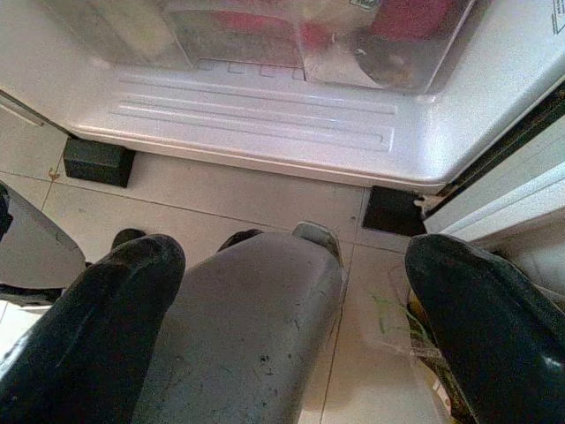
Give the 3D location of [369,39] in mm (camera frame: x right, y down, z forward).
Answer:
(111, -209, 443)

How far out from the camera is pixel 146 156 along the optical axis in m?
0.698

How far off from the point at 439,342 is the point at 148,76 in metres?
0.654

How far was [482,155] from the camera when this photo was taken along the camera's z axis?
1.219 ft

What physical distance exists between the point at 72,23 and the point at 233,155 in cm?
31.0

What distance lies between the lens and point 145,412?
0.267 feet

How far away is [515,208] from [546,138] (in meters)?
0.058

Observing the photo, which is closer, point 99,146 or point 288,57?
point 288,57

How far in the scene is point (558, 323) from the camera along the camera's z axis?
2.38 inches

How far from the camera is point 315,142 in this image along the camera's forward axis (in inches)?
21.42

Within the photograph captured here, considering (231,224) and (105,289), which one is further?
(231,224)

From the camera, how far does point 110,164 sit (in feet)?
2.172

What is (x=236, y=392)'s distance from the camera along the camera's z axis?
0.091m

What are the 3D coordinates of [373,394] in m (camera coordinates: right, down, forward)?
(0.145, 0.286, 0.550)

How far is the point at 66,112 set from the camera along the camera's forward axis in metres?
0.619

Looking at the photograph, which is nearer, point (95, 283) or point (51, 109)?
point (95, 283)

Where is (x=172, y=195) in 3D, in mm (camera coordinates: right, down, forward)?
(-200, -23, 671)

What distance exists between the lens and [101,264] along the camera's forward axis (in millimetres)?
73

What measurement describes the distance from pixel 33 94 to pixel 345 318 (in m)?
0.602

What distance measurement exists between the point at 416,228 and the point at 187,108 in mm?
419

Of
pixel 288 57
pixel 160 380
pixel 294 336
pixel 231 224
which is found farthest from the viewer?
pixel 231 224

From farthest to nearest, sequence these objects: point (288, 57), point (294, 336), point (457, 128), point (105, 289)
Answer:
point (288, 57)
point (457, 128)
point (294, 336)
point (105, 289)

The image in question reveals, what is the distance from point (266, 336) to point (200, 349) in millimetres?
20
